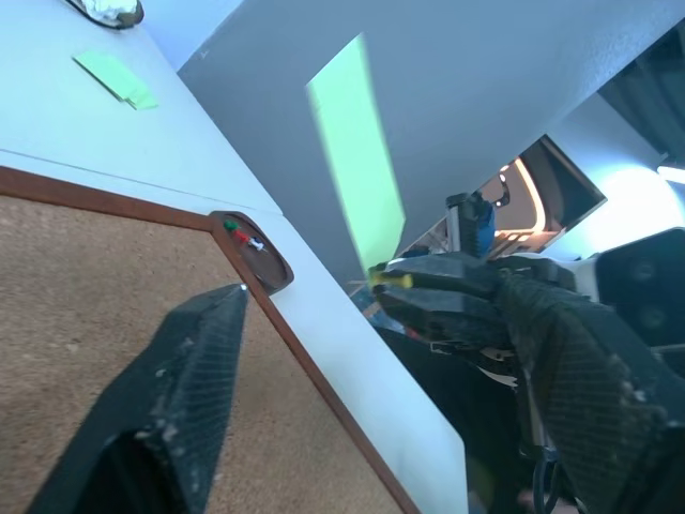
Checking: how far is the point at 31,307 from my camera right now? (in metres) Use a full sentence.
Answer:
The point at 31,307 sits 0.154 metres from the camera.
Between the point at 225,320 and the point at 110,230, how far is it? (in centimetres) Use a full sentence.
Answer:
The Euclidean distance from the point at 110,230 to the point at 225,320 measures 17.6 centimetres.
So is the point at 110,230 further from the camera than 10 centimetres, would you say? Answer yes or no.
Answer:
Yes.
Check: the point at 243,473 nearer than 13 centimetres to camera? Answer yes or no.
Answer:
No.
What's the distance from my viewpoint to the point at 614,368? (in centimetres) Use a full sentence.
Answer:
From where the picture was taken, the point at 614,368 is about 6.3 centimetres away.
